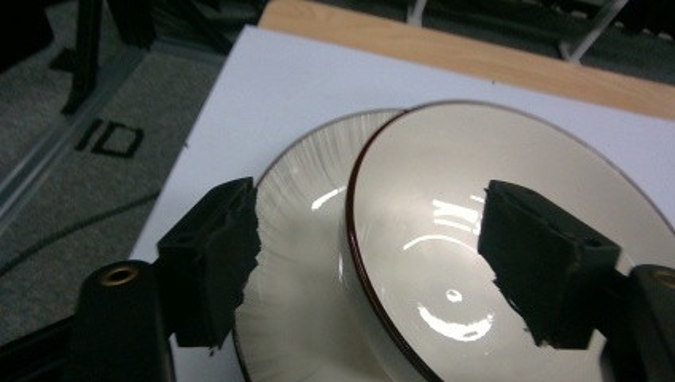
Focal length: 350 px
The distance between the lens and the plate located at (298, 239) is 15.7 centimeters.
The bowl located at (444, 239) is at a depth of 17.1 centimeters.
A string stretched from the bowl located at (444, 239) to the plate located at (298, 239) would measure 7.2 centimeters.
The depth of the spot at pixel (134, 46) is 114.7 centimeters.
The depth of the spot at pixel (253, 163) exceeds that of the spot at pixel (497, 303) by 3.3 centimeters.
